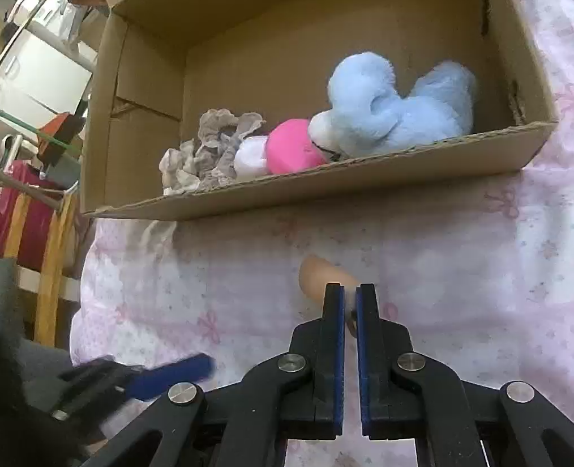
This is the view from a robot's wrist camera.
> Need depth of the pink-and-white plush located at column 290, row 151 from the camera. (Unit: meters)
roughly 0.198 m
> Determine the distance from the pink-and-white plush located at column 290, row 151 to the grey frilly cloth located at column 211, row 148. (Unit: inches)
roughly 3.4 in
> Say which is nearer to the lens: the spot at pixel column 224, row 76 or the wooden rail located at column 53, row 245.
the spot at pixel column 224, row 76
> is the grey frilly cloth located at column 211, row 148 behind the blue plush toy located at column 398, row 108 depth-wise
yes
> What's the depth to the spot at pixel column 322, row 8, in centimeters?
roughly 23.6 cm
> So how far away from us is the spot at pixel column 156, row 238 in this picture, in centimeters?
roughly 29.2 cm
